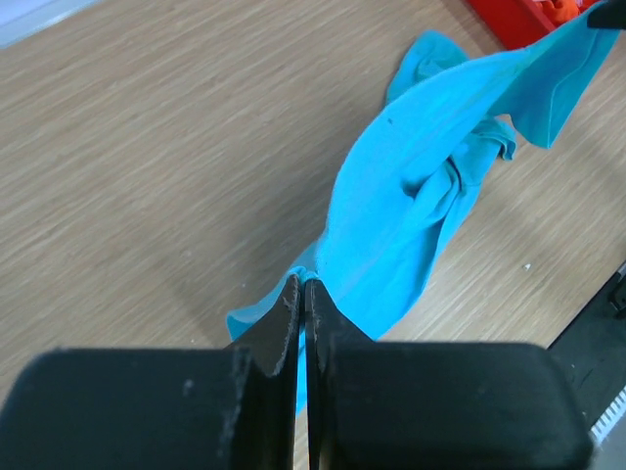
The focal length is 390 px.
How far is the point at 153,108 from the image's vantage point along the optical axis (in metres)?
0.46

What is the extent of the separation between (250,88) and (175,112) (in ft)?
0.32

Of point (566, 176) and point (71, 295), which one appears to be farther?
point (566, 176)

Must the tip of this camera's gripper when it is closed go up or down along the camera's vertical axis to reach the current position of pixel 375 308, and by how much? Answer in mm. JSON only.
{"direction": "down", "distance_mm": 68}

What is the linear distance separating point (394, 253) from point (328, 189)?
0.11 metres

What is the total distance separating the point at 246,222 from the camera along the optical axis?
0.46 metres

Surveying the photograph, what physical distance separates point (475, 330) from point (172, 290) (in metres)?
0.37

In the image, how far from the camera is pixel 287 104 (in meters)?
0.49

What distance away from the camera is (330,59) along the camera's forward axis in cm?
51.6

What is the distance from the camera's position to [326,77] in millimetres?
509

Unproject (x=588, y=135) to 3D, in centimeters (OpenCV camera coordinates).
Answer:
(41.6, -15.4, 57.6)

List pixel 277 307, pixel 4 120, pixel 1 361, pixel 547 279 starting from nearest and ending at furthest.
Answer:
pixel 277 307
pixel 1 361
pixel 4 120
pixel 547 279

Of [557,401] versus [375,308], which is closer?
[557,401]

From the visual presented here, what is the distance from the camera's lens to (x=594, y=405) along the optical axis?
491 mm

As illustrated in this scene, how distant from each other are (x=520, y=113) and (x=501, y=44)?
0.667ft

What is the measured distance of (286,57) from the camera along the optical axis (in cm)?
50.4

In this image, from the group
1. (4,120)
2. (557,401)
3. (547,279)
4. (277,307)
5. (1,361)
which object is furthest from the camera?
(547,279)

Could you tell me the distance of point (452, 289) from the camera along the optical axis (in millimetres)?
490

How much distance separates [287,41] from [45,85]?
0.973 feet

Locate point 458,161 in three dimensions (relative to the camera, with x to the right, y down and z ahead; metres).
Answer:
(0.187, -0.099, 0.497)

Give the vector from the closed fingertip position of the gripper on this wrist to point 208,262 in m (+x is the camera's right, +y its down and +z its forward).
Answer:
(-0.117, 0.011, 0.290)

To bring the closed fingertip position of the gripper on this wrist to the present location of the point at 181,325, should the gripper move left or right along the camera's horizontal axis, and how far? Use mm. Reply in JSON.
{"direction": "left", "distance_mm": 143}

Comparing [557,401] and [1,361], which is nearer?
[557,401]

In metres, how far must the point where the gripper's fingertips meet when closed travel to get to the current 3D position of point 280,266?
0.31

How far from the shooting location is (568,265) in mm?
529

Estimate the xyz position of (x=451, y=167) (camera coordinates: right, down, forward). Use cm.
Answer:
(17.6, -8.9, 49.2)

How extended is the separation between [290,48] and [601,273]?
53.2cm
